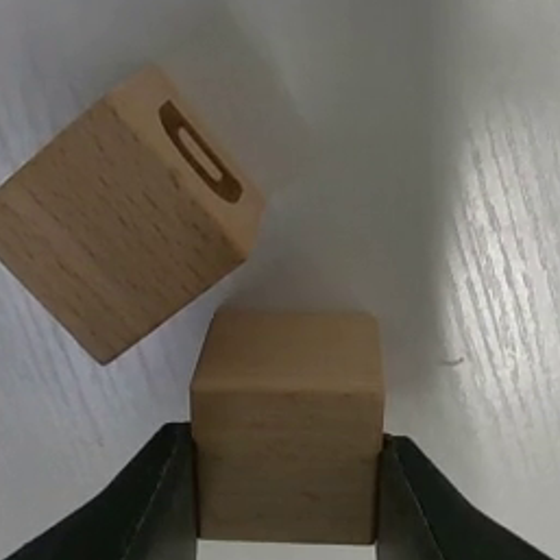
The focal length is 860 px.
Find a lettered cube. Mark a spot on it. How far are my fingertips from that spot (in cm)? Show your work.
Where the fingertips would meet: at (283, 453), depth ≈ 14.9 cm
Lettered cube: at (112, 216), depth ≈ 11.9 cm
Forward = object depth - fingertip depth = 11.9 - 14.9 = -3.0 cm
Right of the fingertips ≈ -2.3 cm
Down from the fingertips ≈ -3.7 cm
Total distance = √(forward² + right² + down²) = √((-3.0)² + (-2.3)² + (-3.7)²) = 5.3 cm
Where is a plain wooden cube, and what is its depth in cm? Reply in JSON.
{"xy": [284, 386], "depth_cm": 13.0}
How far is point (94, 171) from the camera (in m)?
0.117
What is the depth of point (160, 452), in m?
0.130
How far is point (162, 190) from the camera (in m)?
0.118
